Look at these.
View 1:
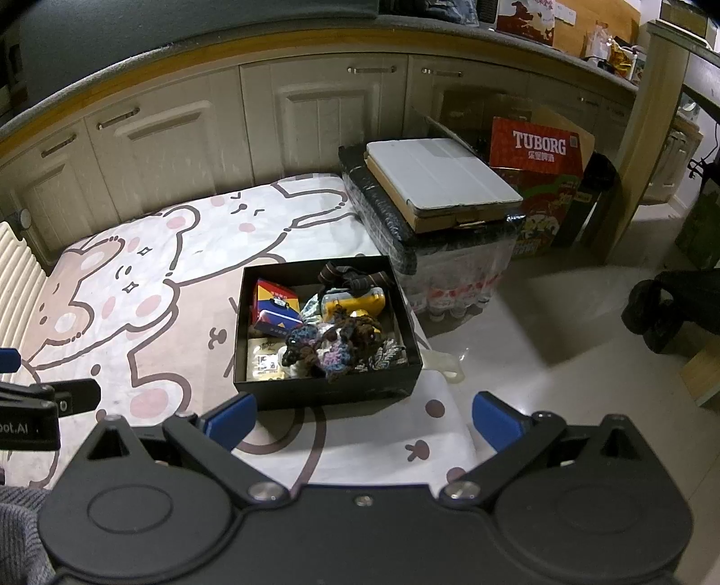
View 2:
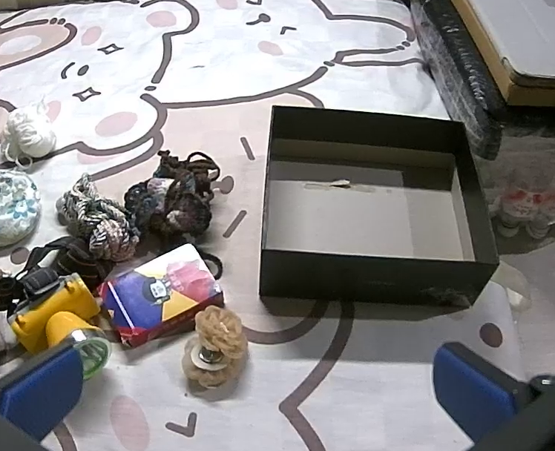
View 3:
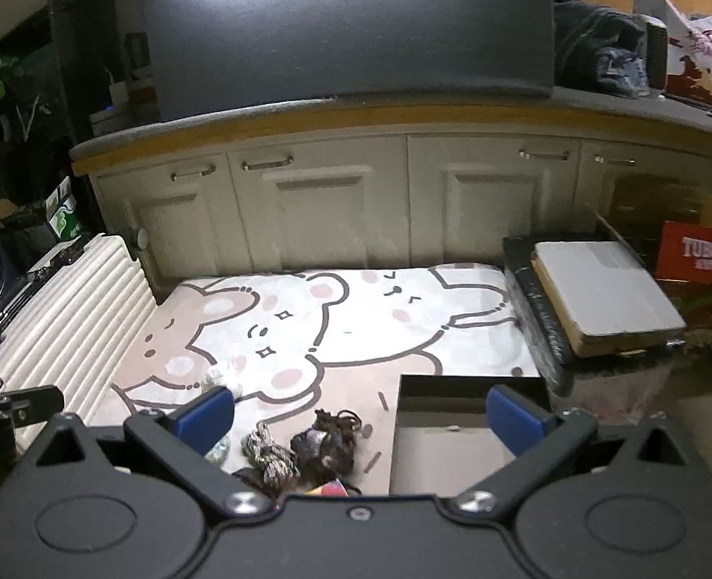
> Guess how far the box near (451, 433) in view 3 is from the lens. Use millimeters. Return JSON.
{"answer_mm": 493}
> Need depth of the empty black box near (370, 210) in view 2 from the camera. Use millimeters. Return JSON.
{"answer_mm": 543}
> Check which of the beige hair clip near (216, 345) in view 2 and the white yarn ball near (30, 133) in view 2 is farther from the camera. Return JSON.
{"answer": "white yarn ball"}
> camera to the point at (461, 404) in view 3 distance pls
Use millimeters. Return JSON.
{"answer_mm": 517}
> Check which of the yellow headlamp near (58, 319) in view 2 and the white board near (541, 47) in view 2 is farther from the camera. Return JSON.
{"answer": "white board"}
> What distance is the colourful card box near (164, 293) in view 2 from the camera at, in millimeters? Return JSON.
{"answer_mm": 457}
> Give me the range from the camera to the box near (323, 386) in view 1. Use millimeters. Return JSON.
{"answer_mm": 341}
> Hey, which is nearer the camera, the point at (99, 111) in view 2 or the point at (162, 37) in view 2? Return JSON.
{"answer": "point at (99, 111) in view 2"}
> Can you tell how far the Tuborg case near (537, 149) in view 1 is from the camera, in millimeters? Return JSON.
{"answer_mm": 586}
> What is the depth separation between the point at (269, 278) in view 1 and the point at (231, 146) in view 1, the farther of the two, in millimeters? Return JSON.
{"answer_mm": 171}
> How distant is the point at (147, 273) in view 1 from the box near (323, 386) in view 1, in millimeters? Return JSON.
{"answer_mm": 416}
